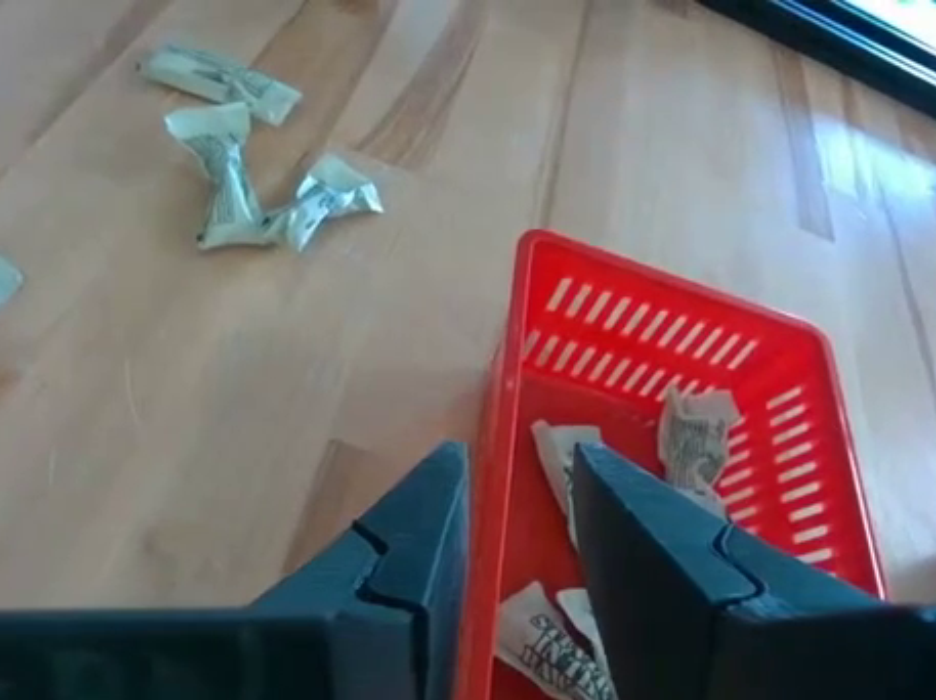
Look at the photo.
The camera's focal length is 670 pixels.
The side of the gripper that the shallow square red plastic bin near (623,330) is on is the right.
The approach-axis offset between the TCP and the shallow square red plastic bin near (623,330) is 12.0 centimetres.
